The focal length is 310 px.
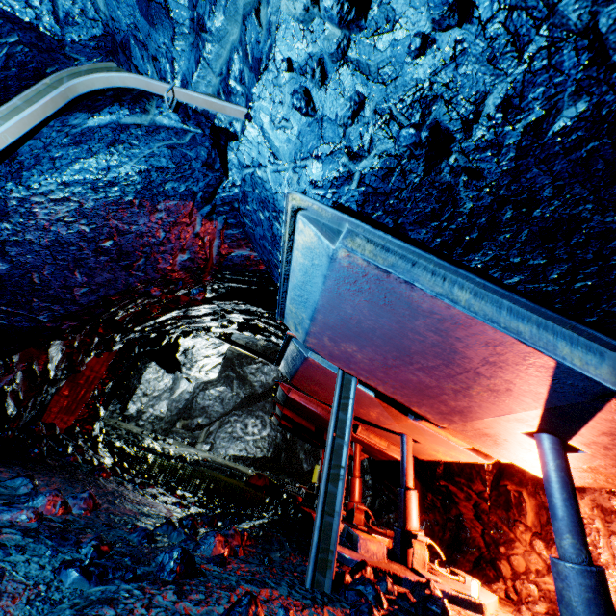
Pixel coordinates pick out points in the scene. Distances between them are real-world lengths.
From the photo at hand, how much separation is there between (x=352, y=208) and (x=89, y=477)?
4.92 meters

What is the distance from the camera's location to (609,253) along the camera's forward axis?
1287mm

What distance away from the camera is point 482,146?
1226 mm

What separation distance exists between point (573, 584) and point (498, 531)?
451 cm

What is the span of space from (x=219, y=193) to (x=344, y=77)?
234 cm

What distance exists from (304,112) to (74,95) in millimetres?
2607

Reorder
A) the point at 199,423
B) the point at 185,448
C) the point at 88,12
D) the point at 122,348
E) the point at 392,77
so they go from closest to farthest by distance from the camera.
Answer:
the point at 392,77 → the point at 88,12 → the point at 122,348 → the point at 185,448 → the point at 199,423

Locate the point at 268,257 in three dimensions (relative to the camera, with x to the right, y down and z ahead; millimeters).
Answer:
(-375, -474, 2889)

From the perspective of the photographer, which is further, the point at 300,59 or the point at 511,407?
the point at 511,407

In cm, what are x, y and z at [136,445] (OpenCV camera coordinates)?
(-591, 472, 1060)

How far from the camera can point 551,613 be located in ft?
12.0

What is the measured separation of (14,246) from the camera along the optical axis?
116 inches

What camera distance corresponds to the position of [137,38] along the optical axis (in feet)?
8.88

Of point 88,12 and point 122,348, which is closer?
point 88,12

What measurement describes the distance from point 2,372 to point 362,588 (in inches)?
185

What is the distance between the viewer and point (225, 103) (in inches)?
114

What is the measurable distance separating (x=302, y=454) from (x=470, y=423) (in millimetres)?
16216

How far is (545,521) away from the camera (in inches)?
172

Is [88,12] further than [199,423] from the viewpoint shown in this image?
No

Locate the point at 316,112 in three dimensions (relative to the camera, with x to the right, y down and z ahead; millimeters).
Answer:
(43, -1026, 1613)

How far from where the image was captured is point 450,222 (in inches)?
59.6

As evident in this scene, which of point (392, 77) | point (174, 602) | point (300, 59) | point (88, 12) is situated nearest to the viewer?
point (392, 77)

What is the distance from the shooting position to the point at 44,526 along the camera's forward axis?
231 cm
